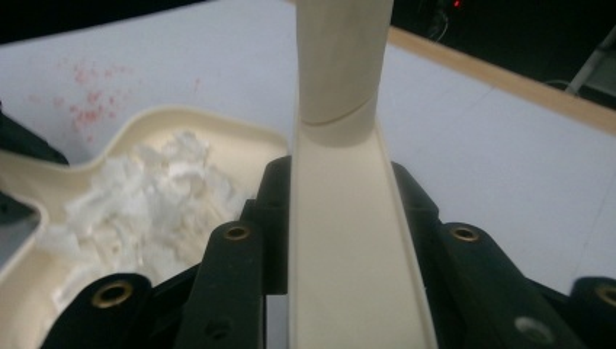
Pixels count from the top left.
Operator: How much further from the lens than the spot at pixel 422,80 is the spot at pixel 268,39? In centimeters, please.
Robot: 5.1 centimetres
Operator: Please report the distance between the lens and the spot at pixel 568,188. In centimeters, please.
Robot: 23.3 centimetres
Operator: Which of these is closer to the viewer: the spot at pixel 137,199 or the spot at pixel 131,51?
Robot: the spot at pixel 137,199
